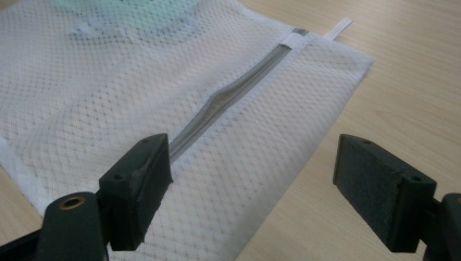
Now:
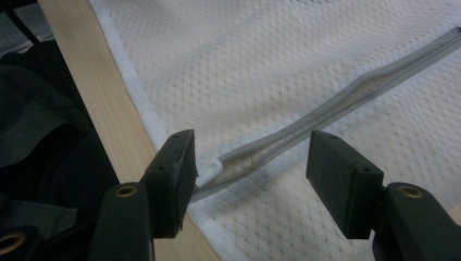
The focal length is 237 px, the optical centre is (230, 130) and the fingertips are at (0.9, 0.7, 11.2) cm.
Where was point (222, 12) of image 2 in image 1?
[91, 66]
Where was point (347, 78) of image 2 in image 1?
[202, 100]
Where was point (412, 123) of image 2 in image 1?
[256, 122]
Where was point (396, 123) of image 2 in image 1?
[243, 125]
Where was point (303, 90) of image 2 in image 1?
[168, 118]
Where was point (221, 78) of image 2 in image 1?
[94, 125]
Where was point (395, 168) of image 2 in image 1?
[246, 160]
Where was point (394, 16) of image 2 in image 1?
[236, 44]
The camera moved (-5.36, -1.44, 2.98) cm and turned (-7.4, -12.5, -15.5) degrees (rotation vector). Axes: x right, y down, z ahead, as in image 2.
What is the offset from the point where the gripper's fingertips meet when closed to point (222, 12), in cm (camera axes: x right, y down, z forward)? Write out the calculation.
Match in image 1: (91, 66)
Lens distortion: small
With the camera's turn undone = (91, 66) rotated by (7.4, 12.5, 15.5) degrees = (172, 12)
Shift in x = 172 - 222 = -50 px
Pixels from centre = 172 - 230 = -58 px
Depth = (focal length × move right - pixels from centre × move ahead) / shift = (237 × (-5.36) - (-58) × 2.98) / (-50) = (-1270.32 - (-172.84)) / (-50) = -1097.48 / (-50) = 21.9 cm
Right of the camera = (x - centre x) × depth / focal length = (222 - 230) × 21.9 / 237 = -0.7 cm
Down from the camera = (y - centre y) × depth / focal length = (12 - 130) × 21.9 / 237 = -10.9 cm
From the fingertips = (right, down, depth) - fingertips = (-0.7, -10.9, 21.9) - (0.9, 0.7, 11.2) = (-1.6, -11.6, 10.7) cm
Between the fingers? no
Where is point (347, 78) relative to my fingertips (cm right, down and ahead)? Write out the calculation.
Match in image 1: (202, 100)
Lens distortion: small
With the camera's turn undone = (202, 100) rotated by (7.4, 12.5, 15.5) degrees = (267, 69)
Shift in x = 267 - 347 = -80 px
Pixels from centre = 267 - 230 = 37 px
Depth = (focal length × move right - pixels from centre × move ahead) / shift = (237 × (-5.36) - 37 × 2.98) / (-80) = (-1270.32 - 110.26) / (-80) = -1380.58 / (-80) = 17.3 cm
Right of the camera = (x - centre x) × depth / focal length = (347 - 230) × 17.3 / 237 = 8.5 cm
Down from the camera = (y - centre y) × depth / focal length = (78 - 130) × 17.3 / 237 = -3.8 cm
From the fingertips = (right, down, depth) - fingertips = (8.5, -3.8, 17.3) - (0.9, 0.7, 11.2) = (7.6, -4.5, 6.1) cm
Between the fingers? no
